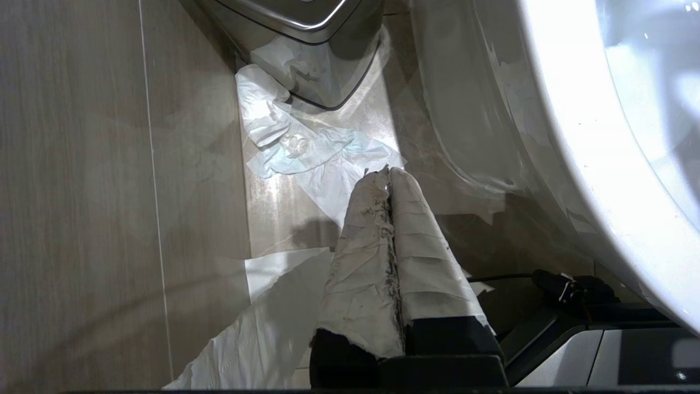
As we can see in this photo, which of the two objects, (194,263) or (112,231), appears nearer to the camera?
(112,231)

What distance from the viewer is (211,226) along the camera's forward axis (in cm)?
49.3

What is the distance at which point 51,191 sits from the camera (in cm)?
24.4

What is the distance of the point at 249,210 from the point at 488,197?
1.381ft

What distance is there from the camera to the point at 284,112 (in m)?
0.605

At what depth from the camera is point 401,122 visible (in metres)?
0.644

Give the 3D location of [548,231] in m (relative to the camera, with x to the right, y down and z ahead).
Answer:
(0.342, 0.056, 0.628)

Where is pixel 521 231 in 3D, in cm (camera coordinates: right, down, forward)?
(29.4, 5.5, 62.7)

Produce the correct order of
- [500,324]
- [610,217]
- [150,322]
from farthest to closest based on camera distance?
1. [500,324]
2. [150,322]
3. [610,217]

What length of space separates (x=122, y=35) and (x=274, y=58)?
0.613 ft

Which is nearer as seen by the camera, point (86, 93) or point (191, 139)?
point (86, 93)

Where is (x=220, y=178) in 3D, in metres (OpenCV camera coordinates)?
(-0.196, -0.032, 0.535)

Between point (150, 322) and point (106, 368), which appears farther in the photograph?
point (150, 322)

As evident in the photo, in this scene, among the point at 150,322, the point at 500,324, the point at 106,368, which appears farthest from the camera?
the point at 500,324

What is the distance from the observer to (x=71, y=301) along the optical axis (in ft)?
0.829

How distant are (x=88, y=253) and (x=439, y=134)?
53.8 centimetres

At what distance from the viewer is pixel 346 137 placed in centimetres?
63.4

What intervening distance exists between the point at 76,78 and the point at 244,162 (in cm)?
36.0

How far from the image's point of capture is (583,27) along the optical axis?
0.698 feet

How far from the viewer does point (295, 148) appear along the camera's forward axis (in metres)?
0.622

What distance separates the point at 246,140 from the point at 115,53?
0.317 metres

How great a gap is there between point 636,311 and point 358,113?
48.2 centimetres

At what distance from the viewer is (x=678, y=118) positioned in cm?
35.9
